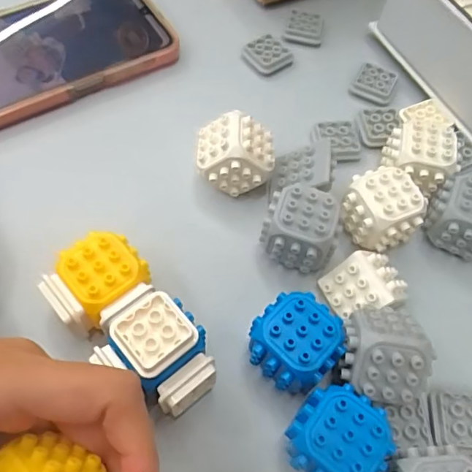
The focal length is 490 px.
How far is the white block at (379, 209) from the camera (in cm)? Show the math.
Endpoints: (381, 165), (381, 252)
True span ≈ 4.5 cm
Span in pixels = 252 - 165 = 87 px
Depth = focal length × true span / span in pixels = 490 × 4.5 / 87 = 25.3 cm
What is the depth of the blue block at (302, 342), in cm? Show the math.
Endpoints: (327, 307), (263, 375)
True span ≈ 4.2 cm
Span in pixels = √((327 - 263)² + (375 - 307)²) = 93 px
Depth = focal length × true span / span in pixels = 490 × 4.2 / 93 = 22.1 cm
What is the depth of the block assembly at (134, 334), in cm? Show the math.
Endpoints: (64, 248), (196, 401)
True span ≈ 8.9 cm
Span in pixels = √((196 - 64)² + (401 - 248)²) = 202 px
Depth = focal length × true span / span in pixels = 490 × 8.9 / 202 = 21.6 cm
